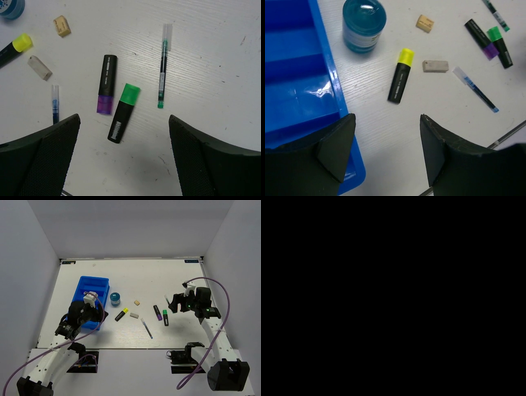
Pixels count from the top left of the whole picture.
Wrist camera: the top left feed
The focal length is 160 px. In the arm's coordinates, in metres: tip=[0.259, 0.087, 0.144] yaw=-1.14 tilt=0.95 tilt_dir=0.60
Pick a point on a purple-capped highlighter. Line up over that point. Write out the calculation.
Purple-capped highlighter: pixel (106, 83)
Going straight down, the gripper lands at: (144, 113)
Offset right in the picture ~ -0.064 m
Offset up in the picture ~ 0.050 m
Picture right, in the arm's axes = (cos(yaw), sin(yaw)) = (cos(-1.14), sin(-1.14)) = (0.418, -0.909)
Picture up, in the arm's axes = (-sin(yaw), cos(yaw)) = (0.909, 0.418)
Move = offset right * picture right + offset up * picture up = -0.064 * (0.418, -0.909) + 0.050 * (0.909, 0.418) = (0.019, 0.079) m
Target = tip + move = (0.259, 0.087) + (0.019, 0.079) = (0.278, 0.166) m
Distance to move = sqrt(0.019**2 + 0.079**2) = 0.081 m
Lined up before moving (within 0.02 m)? 0.081 >= 0.02, so no
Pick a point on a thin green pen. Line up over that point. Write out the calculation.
Thin green pen: pixel (163, 65)
Going straight down, the gripper lands at: (144, 113)
Offset right in the picture ~ 0.032 m
Offset up in the picture ~ 0.080 m
Picture right, in the arm's axes = (cos(yaw), sin(yaw)) = (cos(-1.14), sin(-1.14)) = (0.418, -0.909)
Picture up, in the arm's axes = (-sin(yaw), cos(yaw)) = (0.909, 0.418)
Move = offset right * picture right + offset up * picture up = 0.032 * (0.418, -0.909) + 0.080 * (0.909, 0.418) = (0.086, 0.004) m
Target = tip + move = (0.259, 0.087) + (0.086, 0.004) = (0.345, 0.091) m
Distance to move = sqrt(0.086**2 + 0.004**2) = 0.086 m
Lined up before moving (within 0.02 m)? 0.086 >= 0.02, so no
